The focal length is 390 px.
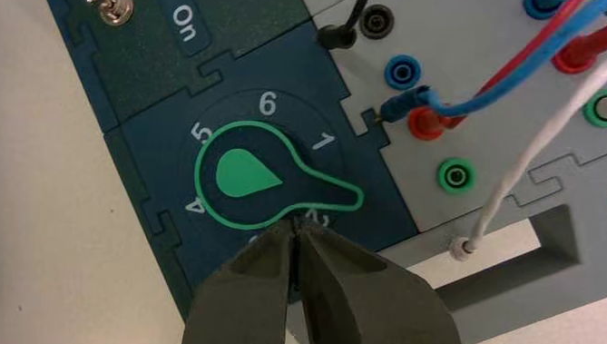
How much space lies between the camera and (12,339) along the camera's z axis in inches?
11.03

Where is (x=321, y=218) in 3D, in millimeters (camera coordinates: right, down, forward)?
(7, 19, 163)

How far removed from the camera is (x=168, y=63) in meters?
0.169

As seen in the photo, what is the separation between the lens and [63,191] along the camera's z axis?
10.71 inches

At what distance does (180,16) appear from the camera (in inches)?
6.60

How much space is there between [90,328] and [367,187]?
23.9 cm

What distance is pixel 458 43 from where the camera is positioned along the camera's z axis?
0.155 meters

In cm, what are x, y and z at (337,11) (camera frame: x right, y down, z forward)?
(1.4, -6.7, 16.0)

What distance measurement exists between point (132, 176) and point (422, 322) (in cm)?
14.3

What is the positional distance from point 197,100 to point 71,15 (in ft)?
0.258

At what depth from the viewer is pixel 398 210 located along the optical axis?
16.0 centimetres

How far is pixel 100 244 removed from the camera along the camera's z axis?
269mm

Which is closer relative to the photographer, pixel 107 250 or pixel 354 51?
pixel 354 51

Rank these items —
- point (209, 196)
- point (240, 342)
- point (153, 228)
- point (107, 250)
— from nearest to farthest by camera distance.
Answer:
1. point (240, 342)
2. point (209, 196)
3. point (153, 228)
4. point (107, 250)

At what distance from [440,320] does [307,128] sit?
0.335 feet

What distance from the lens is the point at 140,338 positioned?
0.268 metres

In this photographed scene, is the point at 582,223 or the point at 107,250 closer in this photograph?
the point at 582,223

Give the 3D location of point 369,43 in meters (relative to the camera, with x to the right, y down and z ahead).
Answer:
(0.027, -0.053, 0.159)

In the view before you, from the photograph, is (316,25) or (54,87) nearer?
(316,25)

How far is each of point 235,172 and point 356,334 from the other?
83mm

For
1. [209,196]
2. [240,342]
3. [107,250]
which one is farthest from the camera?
[107,250]

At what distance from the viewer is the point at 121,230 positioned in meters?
0.267

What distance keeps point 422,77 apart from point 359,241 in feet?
0.232
